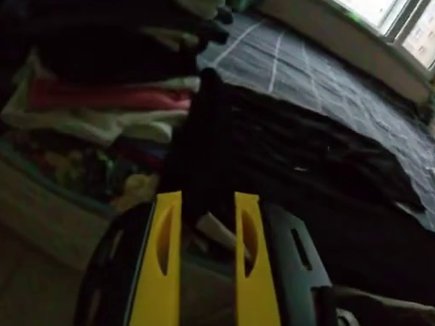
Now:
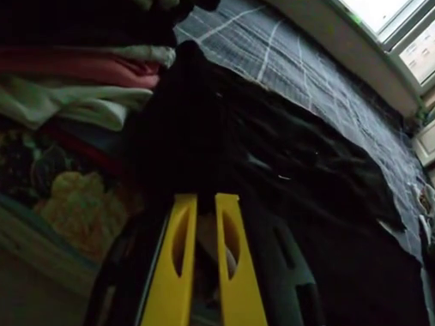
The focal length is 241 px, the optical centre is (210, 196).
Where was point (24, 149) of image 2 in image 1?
[99, 161]
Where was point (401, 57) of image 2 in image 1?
[404, 46]
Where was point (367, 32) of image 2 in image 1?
[367, 27]
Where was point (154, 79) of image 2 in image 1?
[188, 102]
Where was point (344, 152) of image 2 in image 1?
[356, 144]
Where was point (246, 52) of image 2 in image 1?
[256, 68]
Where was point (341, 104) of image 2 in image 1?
[350, 101]
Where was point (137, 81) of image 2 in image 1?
[175, 105]
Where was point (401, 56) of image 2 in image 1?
[406, 44]
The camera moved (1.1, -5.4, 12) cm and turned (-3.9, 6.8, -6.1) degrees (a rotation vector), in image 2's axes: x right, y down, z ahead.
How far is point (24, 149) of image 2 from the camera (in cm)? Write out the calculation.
Match in image 1: (99, 161)
Lens distortion: too large to triangulate
Estimated depth ≈ 28.8 cm
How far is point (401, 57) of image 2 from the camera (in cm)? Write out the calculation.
Match in image 1: (404, 46)
Lens distortion: too large to triangulate
Estimated depth ≈ 215.1 cm
